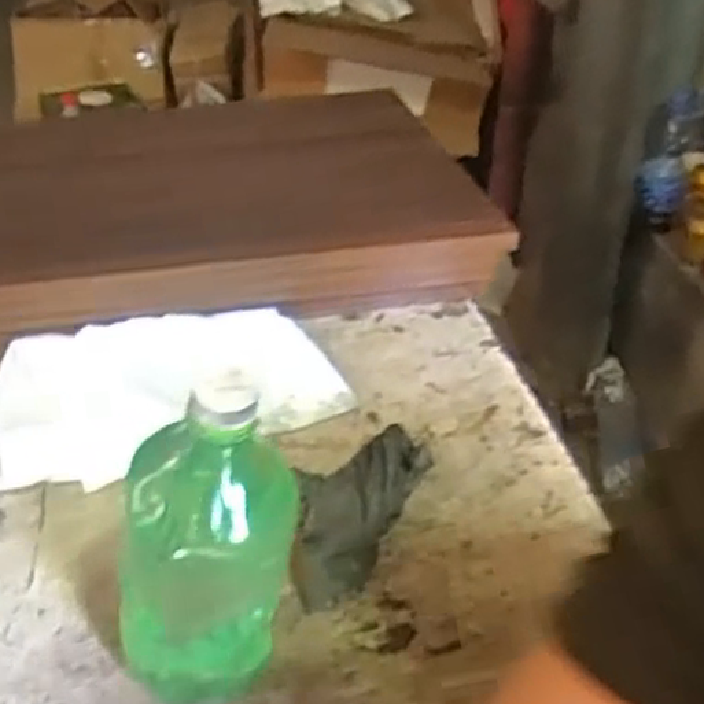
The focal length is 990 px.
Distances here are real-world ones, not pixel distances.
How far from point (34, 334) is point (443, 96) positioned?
2297 millimetres

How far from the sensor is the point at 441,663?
55.2 cm

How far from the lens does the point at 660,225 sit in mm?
1961

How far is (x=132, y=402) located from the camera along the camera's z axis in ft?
2.283

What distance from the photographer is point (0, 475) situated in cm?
64.9

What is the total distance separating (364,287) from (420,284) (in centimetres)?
4.9

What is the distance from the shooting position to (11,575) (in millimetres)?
592

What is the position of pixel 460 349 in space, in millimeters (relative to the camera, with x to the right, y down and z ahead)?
(87, -2, 831)

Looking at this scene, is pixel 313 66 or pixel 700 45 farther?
pixel 313 66

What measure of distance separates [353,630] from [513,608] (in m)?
0.096

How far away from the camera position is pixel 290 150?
3.259ft

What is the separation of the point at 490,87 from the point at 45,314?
211.9 centimetres

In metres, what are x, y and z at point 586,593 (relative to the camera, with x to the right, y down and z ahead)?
(0.083, 0.087, 0.367)

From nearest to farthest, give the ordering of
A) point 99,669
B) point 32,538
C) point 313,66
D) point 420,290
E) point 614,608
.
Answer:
point 614,608
point 99,669
point 32,538
point 420,290
point 313,66

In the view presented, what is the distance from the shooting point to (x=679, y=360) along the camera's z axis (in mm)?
1929

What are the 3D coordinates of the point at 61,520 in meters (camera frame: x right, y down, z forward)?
(-0.194, 0.112, 0.636)

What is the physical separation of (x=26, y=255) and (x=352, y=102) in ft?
1.486

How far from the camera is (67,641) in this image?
0.550 metres

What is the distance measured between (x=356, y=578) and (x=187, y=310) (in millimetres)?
306

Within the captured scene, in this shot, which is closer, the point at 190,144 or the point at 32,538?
the point at 32,538

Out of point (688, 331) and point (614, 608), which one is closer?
point (614, 608)

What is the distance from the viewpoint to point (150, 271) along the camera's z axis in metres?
0.774

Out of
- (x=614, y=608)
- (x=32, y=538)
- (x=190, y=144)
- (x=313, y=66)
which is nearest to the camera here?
(x=614, y=608)
